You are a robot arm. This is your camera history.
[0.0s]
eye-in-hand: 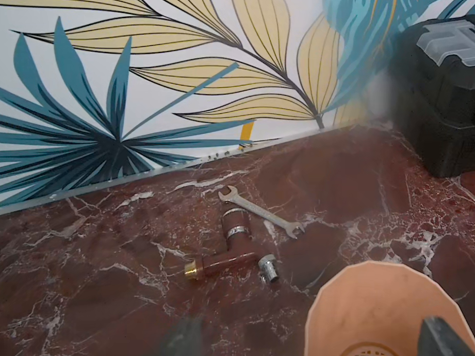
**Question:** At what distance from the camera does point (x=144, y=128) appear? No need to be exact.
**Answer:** 0.60 meters

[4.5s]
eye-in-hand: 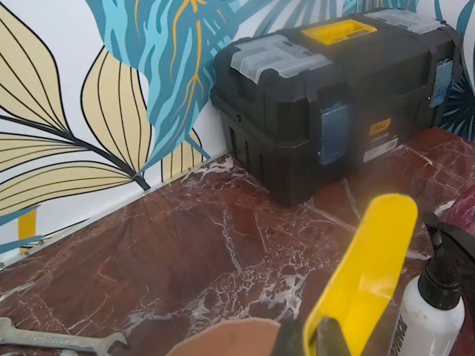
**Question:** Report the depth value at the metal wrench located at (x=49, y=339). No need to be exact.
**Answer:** 0.41 meters

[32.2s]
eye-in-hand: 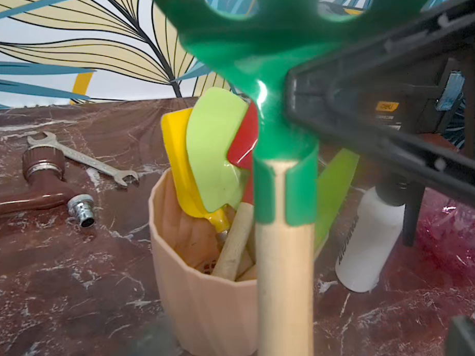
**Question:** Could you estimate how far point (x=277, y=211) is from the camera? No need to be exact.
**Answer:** 0.11 meters

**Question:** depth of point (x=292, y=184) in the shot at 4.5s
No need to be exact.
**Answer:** 0.47 meters

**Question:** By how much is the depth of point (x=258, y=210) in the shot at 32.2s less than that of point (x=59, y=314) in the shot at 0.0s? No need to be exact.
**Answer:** 0.37 meters

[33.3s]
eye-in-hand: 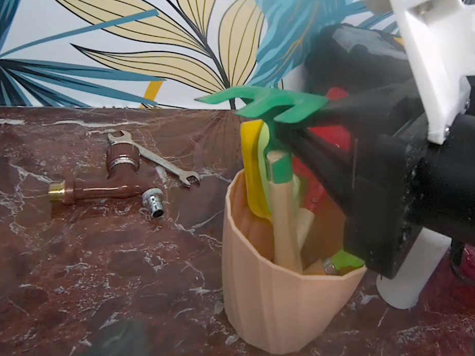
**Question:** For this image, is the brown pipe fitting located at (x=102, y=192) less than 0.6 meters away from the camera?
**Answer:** Yes

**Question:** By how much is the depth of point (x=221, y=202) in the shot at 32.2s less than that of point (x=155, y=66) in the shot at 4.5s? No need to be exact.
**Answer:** 0.20 meters

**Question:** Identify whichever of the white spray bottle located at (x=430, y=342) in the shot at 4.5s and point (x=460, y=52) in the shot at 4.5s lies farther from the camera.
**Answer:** Point (x=460, y=52) in the shot at 4.5s

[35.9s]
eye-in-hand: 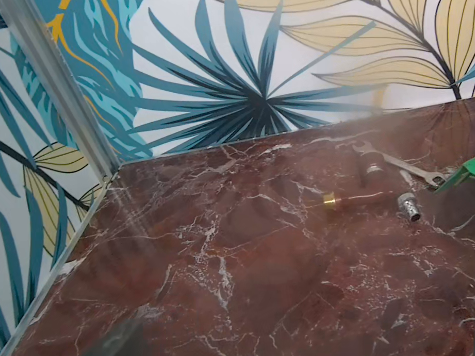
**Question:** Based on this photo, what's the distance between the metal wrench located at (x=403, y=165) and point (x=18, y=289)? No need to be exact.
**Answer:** 0.54 meters

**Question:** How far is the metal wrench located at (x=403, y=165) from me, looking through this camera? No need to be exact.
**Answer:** 0.45 meters

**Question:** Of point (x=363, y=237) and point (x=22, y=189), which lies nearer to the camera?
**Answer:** Point (x=363, y=237)

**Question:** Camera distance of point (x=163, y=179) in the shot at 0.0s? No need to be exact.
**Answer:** 0.61 meters

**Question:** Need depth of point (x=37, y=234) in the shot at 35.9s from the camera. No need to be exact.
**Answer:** 0.58 meters

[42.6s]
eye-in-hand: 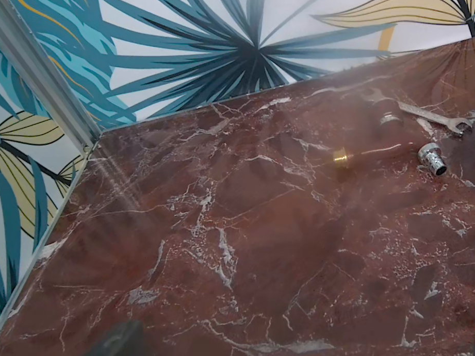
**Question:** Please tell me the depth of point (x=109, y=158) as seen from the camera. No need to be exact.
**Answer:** 0.55 meters

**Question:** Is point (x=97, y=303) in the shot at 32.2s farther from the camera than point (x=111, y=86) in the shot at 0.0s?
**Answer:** No

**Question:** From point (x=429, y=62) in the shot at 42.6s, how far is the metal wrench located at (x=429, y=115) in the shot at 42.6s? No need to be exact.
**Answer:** 0.12 meters

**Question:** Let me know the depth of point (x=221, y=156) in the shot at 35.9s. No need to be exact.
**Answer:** 0.61 meters

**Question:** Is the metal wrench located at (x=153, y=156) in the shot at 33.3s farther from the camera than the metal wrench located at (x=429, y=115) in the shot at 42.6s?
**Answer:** Yes

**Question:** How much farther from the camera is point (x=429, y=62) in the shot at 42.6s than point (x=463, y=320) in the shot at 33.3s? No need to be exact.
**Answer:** 0.07 meters

